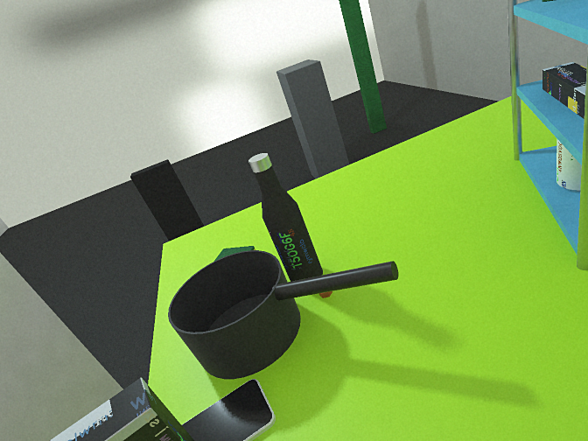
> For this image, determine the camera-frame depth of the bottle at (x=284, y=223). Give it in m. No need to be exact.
~0.58 metres
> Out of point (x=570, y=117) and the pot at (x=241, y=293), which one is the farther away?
the pot at (x=241, y=293)
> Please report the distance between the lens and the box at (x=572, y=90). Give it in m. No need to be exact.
~0.51 metres
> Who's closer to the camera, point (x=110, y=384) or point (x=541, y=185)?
point (x=541, y=185)
